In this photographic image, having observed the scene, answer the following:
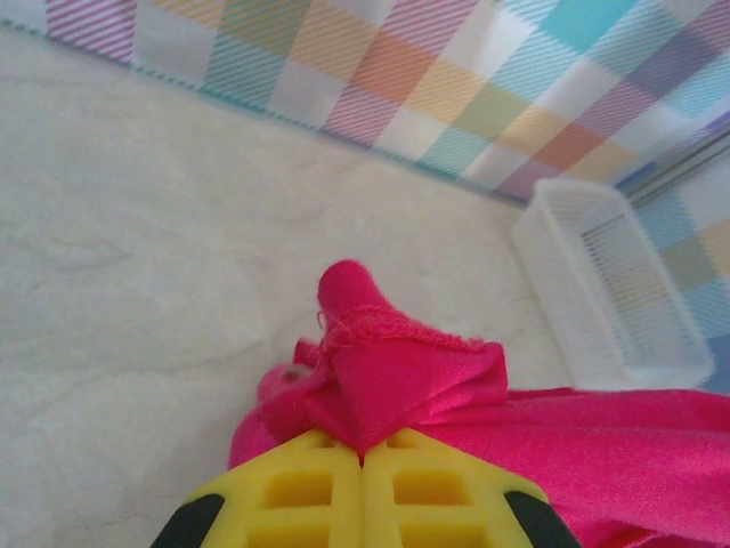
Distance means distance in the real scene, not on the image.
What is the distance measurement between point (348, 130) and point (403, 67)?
0.419ft

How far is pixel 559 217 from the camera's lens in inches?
32.11

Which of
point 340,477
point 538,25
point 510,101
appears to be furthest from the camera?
point 510,101

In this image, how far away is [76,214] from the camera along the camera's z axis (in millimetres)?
433

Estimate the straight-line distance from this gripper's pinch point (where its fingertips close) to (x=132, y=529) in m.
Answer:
0.348

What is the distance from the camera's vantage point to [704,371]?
2.227 ft

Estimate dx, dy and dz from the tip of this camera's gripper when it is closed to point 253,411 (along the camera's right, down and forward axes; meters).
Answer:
(-0.091, 0.082, 0.291)

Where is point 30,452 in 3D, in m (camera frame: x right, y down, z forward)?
(-0.249, 0.134, 0.337)

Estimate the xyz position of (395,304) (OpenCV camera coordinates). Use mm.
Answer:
(47, 37, 577)

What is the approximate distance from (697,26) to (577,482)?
2.333ft

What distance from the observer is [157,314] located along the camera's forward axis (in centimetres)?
42.8

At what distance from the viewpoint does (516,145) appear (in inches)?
28.91

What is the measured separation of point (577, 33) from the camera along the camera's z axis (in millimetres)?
565

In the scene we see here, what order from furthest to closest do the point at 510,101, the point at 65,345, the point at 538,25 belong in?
the point at 510,101 > the point at 538,25 > the point at 65,345

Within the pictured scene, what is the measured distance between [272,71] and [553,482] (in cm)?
59.8

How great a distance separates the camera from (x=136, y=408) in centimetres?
38.4

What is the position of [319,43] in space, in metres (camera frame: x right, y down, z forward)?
(-0.048, -0.289, 0.555)

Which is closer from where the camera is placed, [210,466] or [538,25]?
[210,466]

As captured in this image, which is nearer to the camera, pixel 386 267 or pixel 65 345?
pixel 65 345

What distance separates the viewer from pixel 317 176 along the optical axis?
61.2 cm

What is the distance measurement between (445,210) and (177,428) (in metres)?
0.499

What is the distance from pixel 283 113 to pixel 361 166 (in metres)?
0.134

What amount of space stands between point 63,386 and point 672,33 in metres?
0.794

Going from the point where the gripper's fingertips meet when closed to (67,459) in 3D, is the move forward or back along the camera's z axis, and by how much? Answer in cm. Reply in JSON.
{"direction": "forward", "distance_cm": 25.3}

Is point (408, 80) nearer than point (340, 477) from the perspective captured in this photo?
No

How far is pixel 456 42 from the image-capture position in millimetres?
566

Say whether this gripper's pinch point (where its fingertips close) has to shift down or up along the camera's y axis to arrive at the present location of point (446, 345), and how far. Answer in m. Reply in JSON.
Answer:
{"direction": "up", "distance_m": 0.020}
